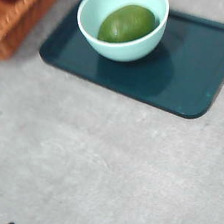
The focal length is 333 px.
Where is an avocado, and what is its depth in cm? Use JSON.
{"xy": [125, 23], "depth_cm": 43.2}
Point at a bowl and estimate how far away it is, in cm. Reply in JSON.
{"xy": [93, 9], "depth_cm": 45.2}
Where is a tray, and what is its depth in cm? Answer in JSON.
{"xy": [194, 64], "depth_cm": 45.4}
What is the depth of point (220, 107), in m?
0.421
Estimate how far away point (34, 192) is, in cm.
39.2
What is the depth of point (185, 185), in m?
0.377
